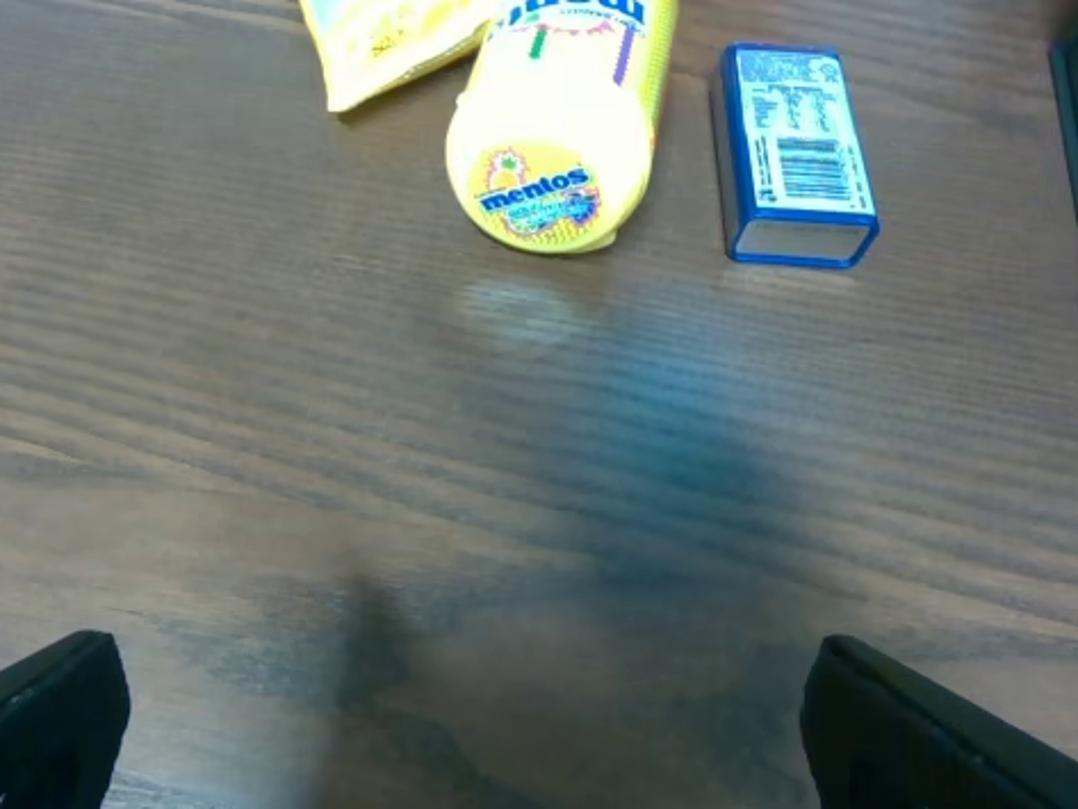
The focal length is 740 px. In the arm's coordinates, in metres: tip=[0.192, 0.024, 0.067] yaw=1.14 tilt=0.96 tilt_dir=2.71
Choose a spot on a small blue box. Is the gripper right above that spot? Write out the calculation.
Small blue box: pixel (801, 213)
Where the gripper would land: (449, 736)
Offset right in the image ≈ 0.098 m
Offset up in the image ≈ 0.136 m
Image right, in the arm's axes = (cos(yaw), sin(yaw)) = (cos(1.14), sin(1.14)) = (0.418, 0.909)
Image up, in the arm's axes = (-sin(yaw), cos(yaw)) = (-0.909, 0.418)
Move = offset right × image right + offset up × image up = 0.098 × (0.418, 0.909) + 0.136 × (-0.909, 0.418) = (-0.083, 0.146) m
Goal = tip + move = (0.192, 0.024) + (-0.083, 0.146) = (0.109, 0.170) m
Length of the move = √((-0.083)² + 0.146²) = 0.168 m
Lined up (within 0.02 m)? 0.168 ≥ 0.02, so no
